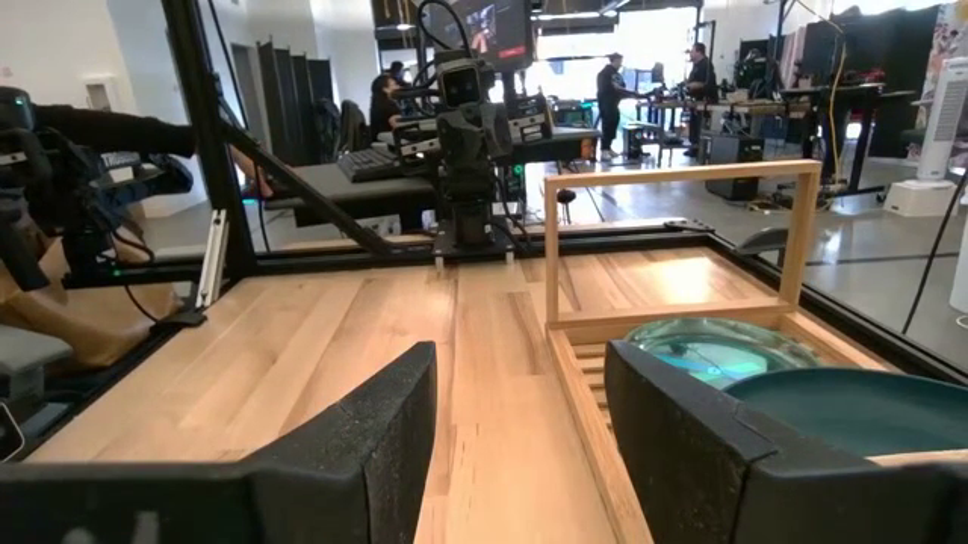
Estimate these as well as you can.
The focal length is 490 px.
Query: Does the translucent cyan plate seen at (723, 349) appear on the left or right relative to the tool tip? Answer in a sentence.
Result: The side of the gripper that the translucent cyan plate seen at (723, 349) is on is the right.
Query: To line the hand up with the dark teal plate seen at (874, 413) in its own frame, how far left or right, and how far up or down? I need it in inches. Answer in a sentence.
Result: To center the dark teal plate seen at (874, 413) on the tool axis, the gripper moves 9.2 in right and 5.2 in down.
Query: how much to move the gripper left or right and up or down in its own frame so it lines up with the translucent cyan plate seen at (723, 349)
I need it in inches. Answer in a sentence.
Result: Aligning the claw with the translucent cyan plate seen at (723, 349) in the end effector's frame takes 8.2 in right and 6.4 in down.
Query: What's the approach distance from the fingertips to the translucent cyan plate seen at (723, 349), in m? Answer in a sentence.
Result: The forward offset of the translucent cyan plate seen at (723, 349) from the gripper's fingertips along the tool axis is 0.293 m.
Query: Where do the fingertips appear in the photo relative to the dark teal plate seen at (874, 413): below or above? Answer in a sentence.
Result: The fingertips appear above the dark teal plate seen at (874, 413) in the photo.
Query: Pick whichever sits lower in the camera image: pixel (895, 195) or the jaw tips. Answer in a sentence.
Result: In the camera image, the jaw tips appear lower than pixel (895, 195).
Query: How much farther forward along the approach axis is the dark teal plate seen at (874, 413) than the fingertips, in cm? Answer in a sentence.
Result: The forward offset of the dark teal plate seen at (874, 413) from the gripper's fingertips along the tool axis is 15.7 cm.
